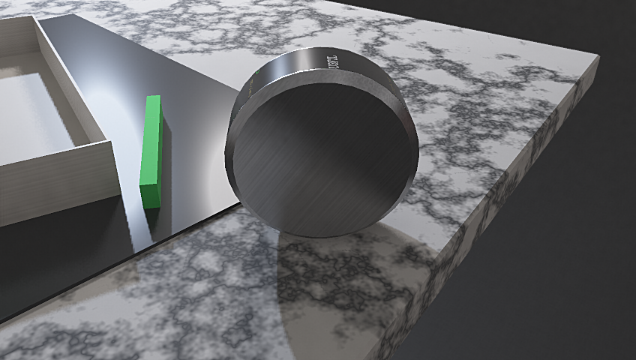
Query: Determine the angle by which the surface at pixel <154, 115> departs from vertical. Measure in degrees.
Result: Around 90 degrees.
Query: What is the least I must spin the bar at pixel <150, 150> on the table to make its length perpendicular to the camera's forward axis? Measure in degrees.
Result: Around 78 degrees.
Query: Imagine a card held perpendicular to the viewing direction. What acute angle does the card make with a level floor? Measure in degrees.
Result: Around 58 degrees.
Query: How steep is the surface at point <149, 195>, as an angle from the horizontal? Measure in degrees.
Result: Around 90 degrees.
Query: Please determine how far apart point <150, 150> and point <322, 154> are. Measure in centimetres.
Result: Around 11.4 cm.
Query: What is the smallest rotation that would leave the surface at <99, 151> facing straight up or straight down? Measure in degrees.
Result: Around 90 degrees.
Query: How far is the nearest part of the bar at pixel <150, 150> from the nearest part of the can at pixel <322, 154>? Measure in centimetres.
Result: Around 4.2 cm.
